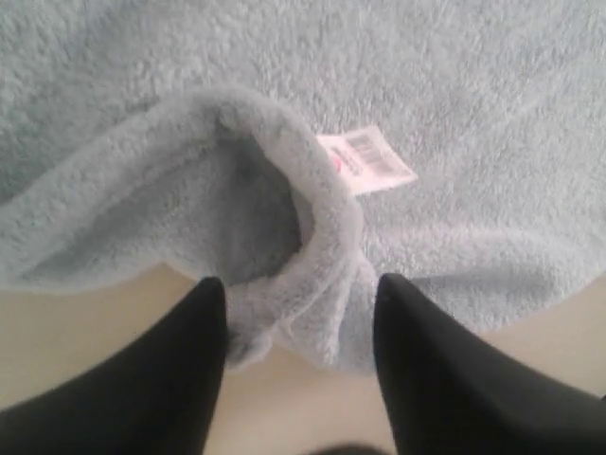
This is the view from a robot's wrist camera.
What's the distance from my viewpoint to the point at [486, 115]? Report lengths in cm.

Approx. 23.0 centimeters

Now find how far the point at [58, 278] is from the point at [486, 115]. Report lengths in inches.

Approx. 7.8 inches

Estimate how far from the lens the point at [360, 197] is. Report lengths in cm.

Approx. 20.6 centimeters

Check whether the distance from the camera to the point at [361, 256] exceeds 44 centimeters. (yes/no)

No

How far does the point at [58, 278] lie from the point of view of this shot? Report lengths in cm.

Approx. 15.3 centimeters

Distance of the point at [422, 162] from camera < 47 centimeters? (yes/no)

Yes

